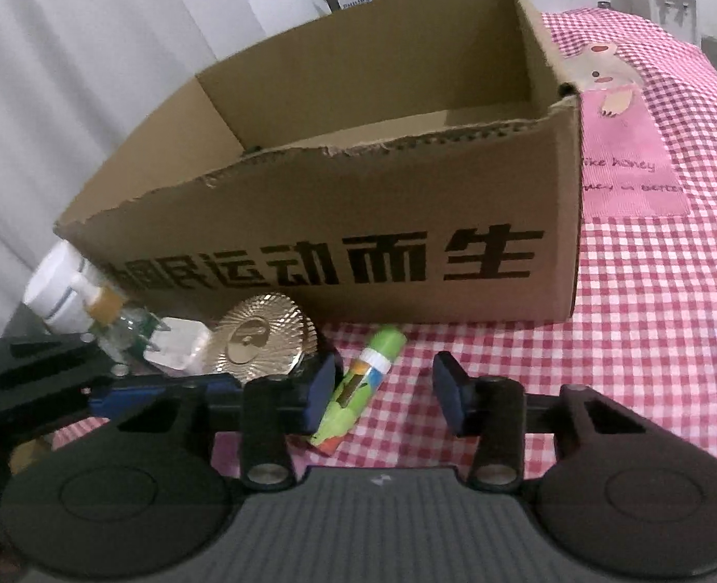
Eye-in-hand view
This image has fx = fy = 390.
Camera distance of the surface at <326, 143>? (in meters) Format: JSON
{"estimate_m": 0.338}
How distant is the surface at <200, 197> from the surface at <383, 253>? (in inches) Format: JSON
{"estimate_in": 2.9}
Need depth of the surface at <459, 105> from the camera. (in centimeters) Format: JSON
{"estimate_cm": 29.0}
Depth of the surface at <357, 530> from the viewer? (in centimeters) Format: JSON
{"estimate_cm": 4.5}
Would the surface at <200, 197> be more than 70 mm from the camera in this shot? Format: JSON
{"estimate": true}
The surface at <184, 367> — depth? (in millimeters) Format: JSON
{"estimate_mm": 171}
